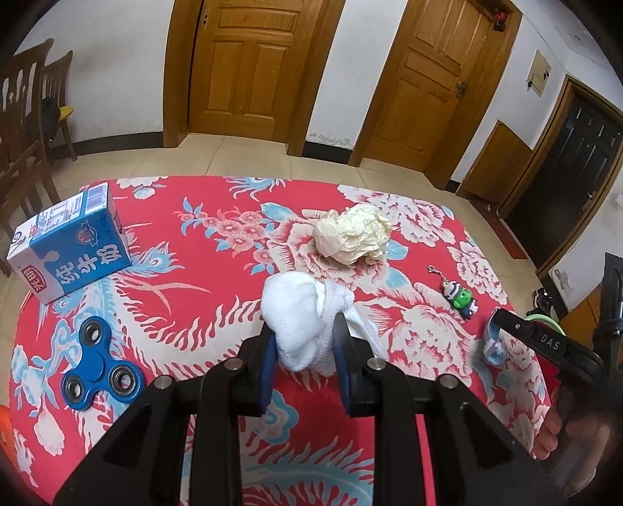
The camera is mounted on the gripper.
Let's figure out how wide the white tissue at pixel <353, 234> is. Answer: About 0.043 m, judging by the image.
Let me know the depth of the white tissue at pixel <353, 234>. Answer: The camera is 0.188 m from the white tissue at pixel <353, 234>.
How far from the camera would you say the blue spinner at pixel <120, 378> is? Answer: About 0.101 m from the camera.
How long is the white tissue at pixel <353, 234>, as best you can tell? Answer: 0.068 m, roughly.
